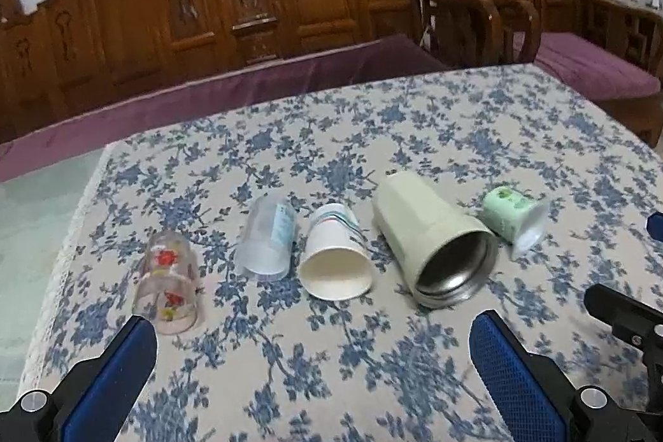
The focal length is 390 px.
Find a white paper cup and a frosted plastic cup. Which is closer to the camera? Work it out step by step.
White paper cup: at (333, 252), depth ≈ 35.5 cm
Frosted plastic cup: at (264, 237), depth ≈ 39.4 cm
Depths: 35.5 < 39.4
Answer: white paper cup
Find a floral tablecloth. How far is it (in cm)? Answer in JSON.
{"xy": [314, 411], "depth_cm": 29.8}
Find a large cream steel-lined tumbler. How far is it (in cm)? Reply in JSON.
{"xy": [433, 238], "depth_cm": 32.0}
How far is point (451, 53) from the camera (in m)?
1.062
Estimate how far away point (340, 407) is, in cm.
29.7
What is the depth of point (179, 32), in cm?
123.6
